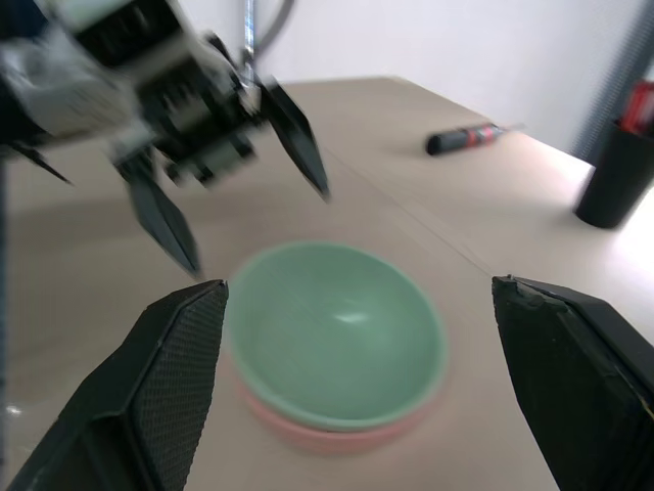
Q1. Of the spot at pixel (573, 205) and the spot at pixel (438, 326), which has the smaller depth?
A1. The spot at pixel (438, 326), I think.

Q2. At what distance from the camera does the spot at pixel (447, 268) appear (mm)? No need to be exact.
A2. That's 384 mm.

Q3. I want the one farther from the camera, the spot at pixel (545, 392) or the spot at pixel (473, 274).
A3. My answer is the spot at pixel (473, 274).

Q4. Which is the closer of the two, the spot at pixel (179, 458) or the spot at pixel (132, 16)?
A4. The spot at pixel (179, 458) is the nearer one.

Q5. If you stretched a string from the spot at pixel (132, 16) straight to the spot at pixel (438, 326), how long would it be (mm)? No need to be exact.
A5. Somewhere around 231 mm.

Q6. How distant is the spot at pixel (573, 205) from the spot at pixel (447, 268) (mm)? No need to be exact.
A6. Looks like 257 mm.

